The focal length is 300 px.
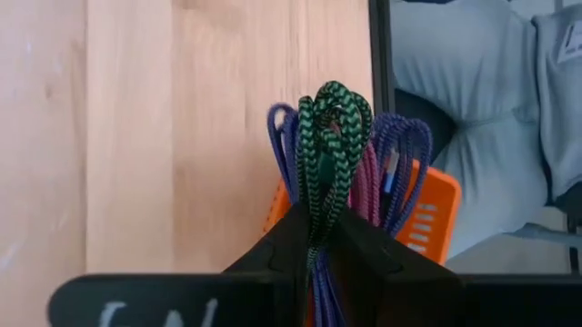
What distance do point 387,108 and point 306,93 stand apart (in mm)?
74

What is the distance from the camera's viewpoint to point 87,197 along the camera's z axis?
0.561 ft

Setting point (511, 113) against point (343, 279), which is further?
point (511, 113)

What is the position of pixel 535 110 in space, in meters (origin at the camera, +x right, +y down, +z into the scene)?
(0.410, -0.095, 0.494)

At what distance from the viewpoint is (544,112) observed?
19.00 inches

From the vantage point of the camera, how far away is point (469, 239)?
49.0 centimetres

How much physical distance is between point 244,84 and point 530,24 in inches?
22.48

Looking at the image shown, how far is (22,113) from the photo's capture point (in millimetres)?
162

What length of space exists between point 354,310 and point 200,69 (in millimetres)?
176

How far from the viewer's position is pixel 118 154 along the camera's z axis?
178mm

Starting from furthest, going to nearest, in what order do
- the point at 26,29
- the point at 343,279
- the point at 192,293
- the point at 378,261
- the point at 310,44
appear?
the point at 310,44 → the point at 26,29 → the point at 343,279 → the point at 378,261 → the point at 192,293

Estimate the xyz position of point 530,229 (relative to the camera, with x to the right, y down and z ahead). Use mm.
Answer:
(439, 117, 540)

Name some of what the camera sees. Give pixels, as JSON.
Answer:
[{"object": "green-and-black braided cable", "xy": [332, 128]}]

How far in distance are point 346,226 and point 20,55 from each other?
20.1 centimetres

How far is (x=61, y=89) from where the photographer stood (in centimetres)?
16.9

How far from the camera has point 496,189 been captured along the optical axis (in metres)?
0.49

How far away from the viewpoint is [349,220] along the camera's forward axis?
8.8 cm

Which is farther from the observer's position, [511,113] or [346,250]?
[511,113]
